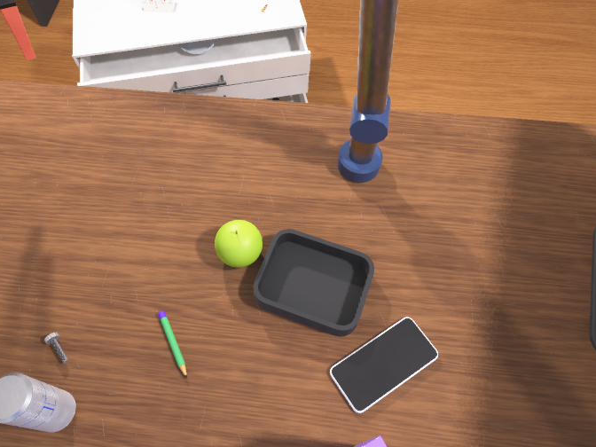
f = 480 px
1. The can at pixel (x=28, y=403) is how far from the bolt at pixel (x=56, y=346), in centimetres? Leave out the unit.
15.4
2. Out of the can at pixel (x=28, y=403) and the tray at pixel (x=314, y=282), which is closer in?
can
3. What's the camera's distance to the bolt at pixel (x=56, y=346), in centimetres? Leave out the unit.
65.7
4. Which would the camera see as farther away: point (x=301, y=259) or point (x=461, y=110)?
point (x=461, y=110)
5. what depth is the pen at pixel (x=172, y=342) at
Use centimetres. Leave out the unit.
66.7
6. Does point (x=34, y=387) sit beyond the 100 cm mark from the camera?
No.
7. Depth-wise, point (x=108, y=170) or point (x=128, y=335): which comes first?
point (x=128, y=335)
